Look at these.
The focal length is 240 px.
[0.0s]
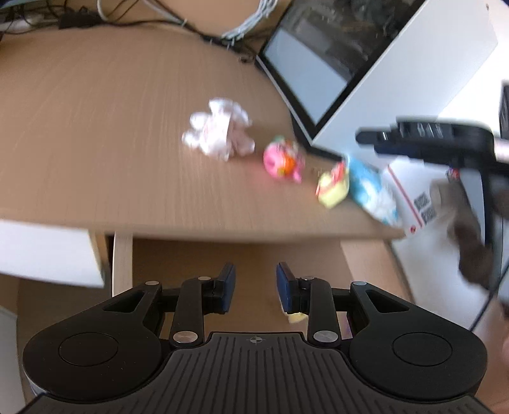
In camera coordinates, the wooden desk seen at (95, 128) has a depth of 21.0 centimetres.
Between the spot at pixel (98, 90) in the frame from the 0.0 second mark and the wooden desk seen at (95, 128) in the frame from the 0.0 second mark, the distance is 8.9 centimetres.
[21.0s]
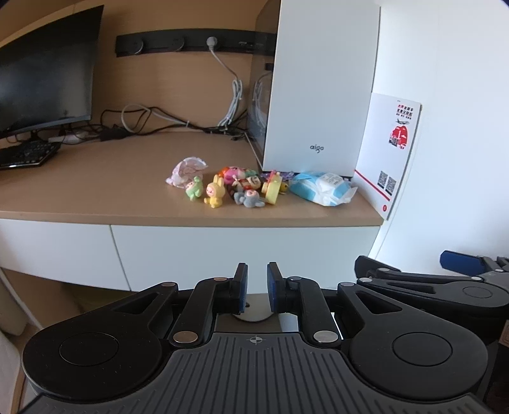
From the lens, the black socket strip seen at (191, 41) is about 54.0 centimetres away.
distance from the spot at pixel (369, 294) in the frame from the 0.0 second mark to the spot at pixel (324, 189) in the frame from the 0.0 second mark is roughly 20.1 centimetres
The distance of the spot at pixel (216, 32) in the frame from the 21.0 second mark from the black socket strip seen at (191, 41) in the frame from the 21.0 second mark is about 7.8 centimetres.
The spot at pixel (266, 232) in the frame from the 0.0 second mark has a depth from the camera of 23.2 centimetres.
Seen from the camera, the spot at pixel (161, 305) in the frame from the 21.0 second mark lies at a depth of 7.6 centimetres.
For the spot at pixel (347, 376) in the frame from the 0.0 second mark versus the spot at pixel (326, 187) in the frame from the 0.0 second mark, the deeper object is the spot at pixel (326, 187) in the frame from the 0.0 second mark.
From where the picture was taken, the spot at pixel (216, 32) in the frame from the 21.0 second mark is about 53.3 centimetres away.
